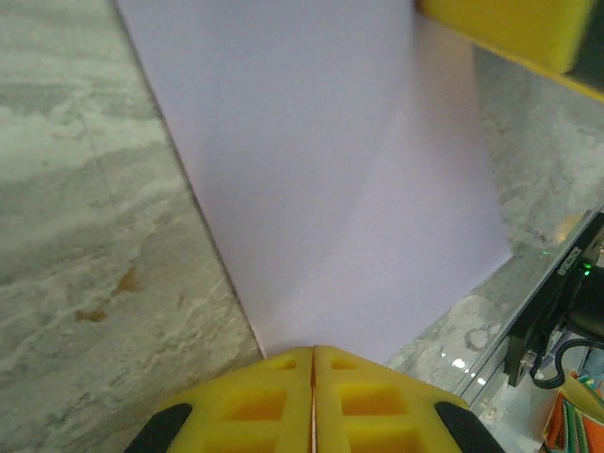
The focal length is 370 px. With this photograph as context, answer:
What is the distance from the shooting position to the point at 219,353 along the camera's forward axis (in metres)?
0.085

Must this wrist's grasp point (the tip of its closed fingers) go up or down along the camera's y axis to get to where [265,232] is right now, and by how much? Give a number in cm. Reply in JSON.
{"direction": "up", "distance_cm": 3.4}

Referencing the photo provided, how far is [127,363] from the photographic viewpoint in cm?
7.0

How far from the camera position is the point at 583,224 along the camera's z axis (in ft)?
1.099

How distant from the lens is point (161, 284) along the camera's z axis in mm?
70

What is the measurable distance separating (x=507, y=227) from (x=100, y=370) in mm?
192

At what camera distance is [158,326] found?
7.2cm

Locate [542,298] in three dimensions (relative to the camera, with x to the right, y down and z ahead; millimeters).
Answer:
(185, 56, 289)

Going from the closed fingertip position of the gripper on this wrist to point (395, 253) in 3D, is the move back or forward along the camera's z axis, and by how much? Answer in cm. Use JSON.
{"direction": "forward", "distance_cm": 3.1}

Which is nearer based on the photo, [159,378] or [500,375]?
[159,378]

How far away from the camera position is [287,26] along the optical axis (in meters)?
0.071

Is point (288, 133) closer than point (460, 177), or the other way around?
point (288, 133)

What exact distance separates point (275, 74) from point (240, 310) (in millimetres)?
51

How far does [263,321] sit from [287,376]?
0.020 m

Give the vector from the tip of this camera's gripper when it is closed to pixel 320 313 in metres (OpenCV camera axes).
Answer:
(0.003, -0.010, 0.013)

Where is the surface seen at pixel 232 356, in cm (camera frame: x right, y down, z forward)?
(-1.8, 3.1, 8.8)

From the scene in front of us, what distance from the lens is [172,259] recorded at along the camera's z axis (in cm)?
7.0

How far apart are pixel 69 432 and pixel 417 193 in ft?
0.356

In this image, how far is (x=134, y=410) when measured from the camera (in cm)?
7.4

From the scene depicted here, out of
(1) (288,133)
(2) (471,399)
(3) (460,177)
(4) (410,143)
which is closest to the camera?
(1) (288,133)

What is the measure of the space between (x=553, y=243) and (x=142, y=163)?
0.305 metres

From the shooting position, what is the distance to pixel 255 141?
7.4 cm

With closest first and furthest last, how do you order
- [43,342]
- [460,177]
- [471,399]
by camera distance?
[43,342], [460,177], [471,399]

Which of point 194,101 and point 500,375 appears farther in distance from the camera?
point 500,375

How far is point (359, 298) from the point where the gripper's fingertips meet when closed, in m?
0.032

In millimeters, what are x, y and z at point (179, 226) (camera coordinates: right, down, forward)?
(-24, 0, 69)
